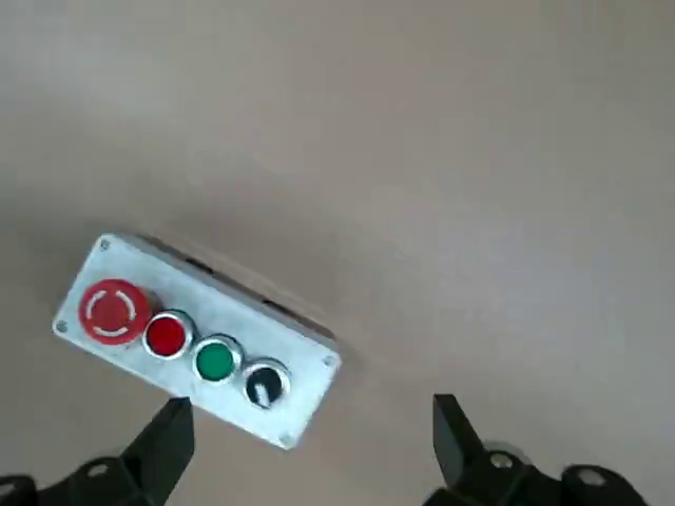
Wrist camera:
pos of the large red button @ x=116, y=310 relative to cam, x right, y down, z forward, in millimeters (-129, 32, 235)
